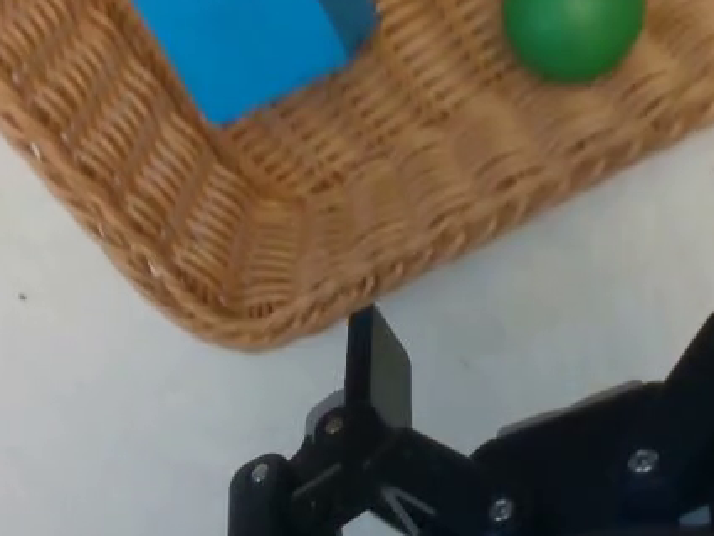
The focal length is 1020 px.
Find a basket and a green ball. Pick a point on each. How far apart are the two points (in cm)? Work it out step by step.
Basket: at (264, 227), depth ≈ 37.6 cm
Green ball: at (573, 27), depth ≈ 31.0 cm
Gap in the image plane ≈ 11.5 cm
Depth gap = 37.6 - 31.0 = 6.6 cm
Straight-line distance = √(gap in the image plane² + depth gap²) = √(11.5² + 6.6²) = 13.3 cm
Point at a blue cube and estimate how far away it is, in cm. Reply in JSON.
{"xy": [246, 39], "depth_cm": 29.0}
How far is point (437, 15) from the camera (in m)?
0.337
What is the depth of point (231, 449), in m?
0.470
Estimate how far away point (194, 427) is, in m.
0.466
